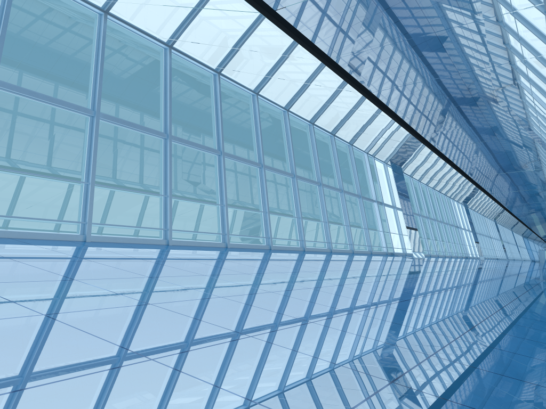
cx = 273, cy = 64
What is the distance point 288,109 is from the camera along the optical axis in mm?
15607

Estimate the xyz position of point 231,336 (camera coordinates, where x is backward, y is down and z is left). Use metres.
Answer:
(-3.11, 1.88, 0.29)

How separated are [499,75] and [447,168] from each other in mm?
10349

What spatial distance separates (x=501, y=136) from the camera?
1295 cm

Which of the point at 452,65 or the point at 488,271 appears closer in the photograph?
the point at 452,65

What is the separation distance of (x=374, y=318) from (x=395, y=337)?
2.59ft

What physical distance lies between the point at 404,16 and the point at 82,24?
194 ft

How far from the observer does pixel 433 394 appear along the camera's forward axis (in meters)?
2.53

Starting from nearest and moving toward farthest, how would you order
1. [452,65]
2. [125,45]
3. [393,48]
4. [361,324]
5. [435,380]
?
[435,380], [361,324], [393,48], [452,65], [125,45]

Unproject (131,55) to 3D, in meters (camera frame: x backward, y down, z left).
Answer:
(-56.62, -1.05, 17.75)

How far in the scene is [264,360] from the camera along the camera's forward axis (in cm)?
269

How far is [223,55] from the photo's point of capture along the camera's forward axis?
1022cm

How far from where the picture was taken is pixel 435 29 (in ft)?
23.0

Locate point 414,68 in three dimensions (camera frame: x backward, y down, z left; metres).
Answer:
(-8.37, 0.08, -2.61)

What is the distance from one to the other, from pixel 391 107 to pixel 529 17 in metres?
4.18

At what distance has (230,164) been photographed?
4382cm

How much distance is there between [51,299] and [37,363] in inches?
55.3

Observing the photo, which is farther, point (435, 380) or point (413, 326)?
point (413, 326)

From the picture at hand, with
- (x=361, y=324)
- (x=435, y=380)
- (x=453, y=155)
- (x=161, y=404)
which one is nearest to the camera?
(x=161, y=404)

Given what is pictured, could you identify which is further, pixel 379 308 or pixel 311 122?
pixel 311 122

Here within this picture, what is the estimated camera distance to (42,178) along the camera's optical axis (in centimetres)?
5368

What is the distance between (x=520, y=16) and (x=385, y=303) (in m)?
4.49

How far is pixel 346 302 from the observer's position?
526 centimetres
